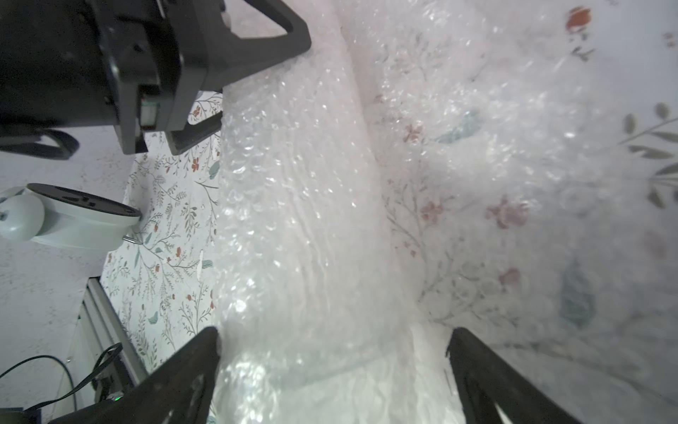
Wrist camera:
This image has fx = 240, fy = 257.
Tell me the distance between the camera and the wrapped vase at (293, 220). Give it in inches.
=> 4.2 inches
Point (373, 99) vs point (88, 246): is the first one farther from the camera?
=> no
Which is the more distant of point (580, 185) and point (489, 377)?
=> point (580, 185)
